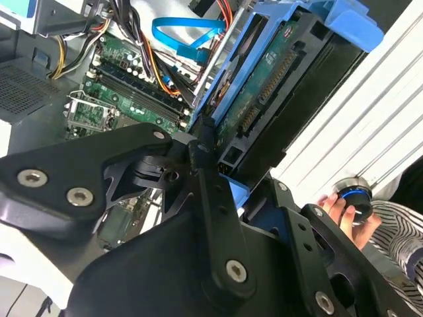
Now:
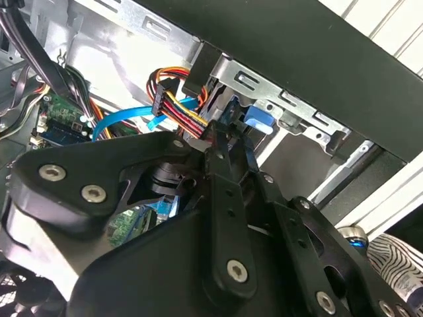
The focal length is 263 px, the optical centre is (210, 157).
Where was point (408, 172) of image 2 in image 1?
[407, 121]
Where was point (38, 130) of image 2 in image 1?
[94, 64]
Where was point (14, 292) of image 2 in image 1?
hidden
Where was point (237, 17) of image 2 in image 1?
out of view
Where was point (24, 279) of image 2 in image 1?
hidden
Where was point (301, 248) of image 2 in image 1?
on the gripper
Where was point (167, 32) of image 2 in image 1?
out of view
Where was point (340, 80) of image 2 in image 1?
out of view
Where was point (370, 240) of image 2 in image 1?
[374, 194]
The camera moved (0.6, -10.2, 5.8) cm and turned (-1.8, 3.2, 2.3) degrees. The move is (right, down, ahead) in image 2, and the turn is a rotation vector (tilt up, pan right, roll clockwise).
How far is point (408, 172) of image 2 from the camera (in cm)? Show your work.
Match in image 1: (407, 121)
Lens distortion: small
Corrected for the turn = (407, 121) rotated by (1.8, -3.2, -2.3) degrees = (384, 107)
Parallax in y = 107 - 172 = -65 px
Pixels from centre = 107 - 157 = -50 px
Depth = (focal length * move down - pixels from centre * move ahead) / parallax = (263 * (-10.2) - (-50) * 5.8) / (-65) = (-2682.6 - (-290)) / (-65) = -2392.6 / (-65) = 36.8 cm
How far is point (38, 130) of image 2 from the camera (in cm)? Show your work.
Match in image 1: (94, 64)
Lens distortion: small
Corrected for the turn = (94, 64) rotated by (1.8, -3.2, -2.3) degrees = (71, 57)
Parallax in y = 57 - 130 = -73 px
Pixels from centre = 57 - 157 = -100 px
Depth = (focal length * move down - pixels from centre * move ahead) / parallax = (263 * (-10.2) - (-100) * 5.8) / (-73) = (-2682.6 - (-580)) / (-73) = -2102.6 / (-73) = 28.8 cm
